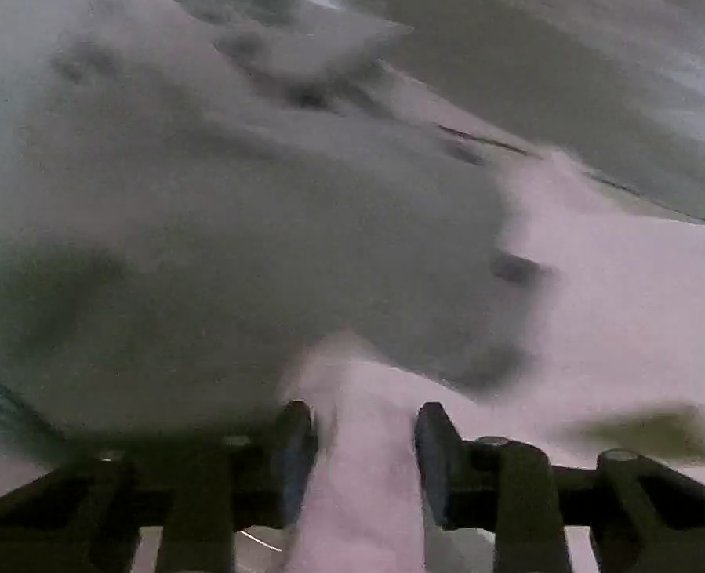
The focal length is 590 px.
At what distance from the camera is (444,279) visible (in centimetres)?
27.6

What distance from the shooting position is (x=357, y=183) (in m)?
0.24

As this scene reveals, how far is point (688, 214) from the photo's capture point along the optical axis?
20.52 inches

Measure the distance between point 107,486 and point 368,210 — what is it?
18.3 cm

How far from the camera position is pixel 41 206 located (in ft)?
0.65

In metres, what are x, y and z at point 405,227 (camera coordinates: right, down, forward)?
(0.024, -0.026, 0.259)

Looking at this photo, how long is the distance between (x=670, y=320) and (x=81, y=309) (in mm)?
377

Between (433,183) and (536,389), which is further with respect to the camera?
(536,389)

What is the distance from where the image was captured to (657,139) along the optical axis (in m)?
0.48

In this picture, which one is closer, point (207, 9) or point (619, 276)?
point (207, 9)

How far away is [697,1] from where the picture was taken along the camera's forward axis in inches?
14.73

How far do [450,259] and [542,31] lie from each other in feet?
0.99

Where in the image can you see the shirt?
[365,493]

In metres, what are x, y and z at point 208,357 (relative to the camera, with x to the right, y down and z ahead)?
(-0.055, 0.027, 0.219)

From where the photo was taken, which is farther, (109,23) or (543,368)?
(543,368)

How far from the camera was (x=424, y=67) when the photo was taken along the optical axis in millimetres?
539

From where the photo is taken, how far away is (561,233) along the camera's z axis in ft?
1.36

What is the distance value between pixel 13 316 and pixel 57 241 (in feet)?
0.12
